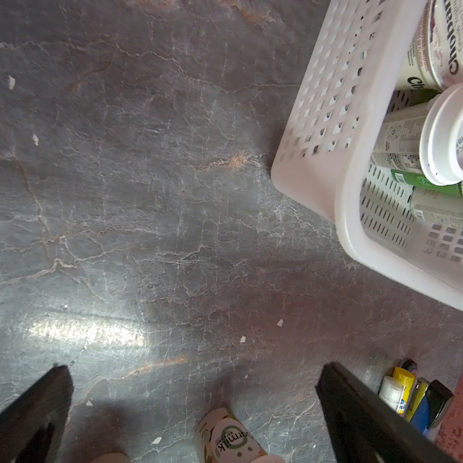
depth from camera for the Chobani cup at (454,39)
Reply in plain English.
Looking through the camera, the Chobani cup at (454,39) is about 20.7 cm away.
As the gripper's camera sees it, which way, up or down, to aim at the Chobani cup at (454,39)? Reply in plain English.
Aiming the end effector at the Chobani cup at (454,39) requires, in the camera image, a move up.
side-to-side offset of the Chobani cup at (454,39) from fingertips
Reply in plain English.
To be in line with the Chobani cup at (454,39), the fingertips should slide 20.7 cm right.
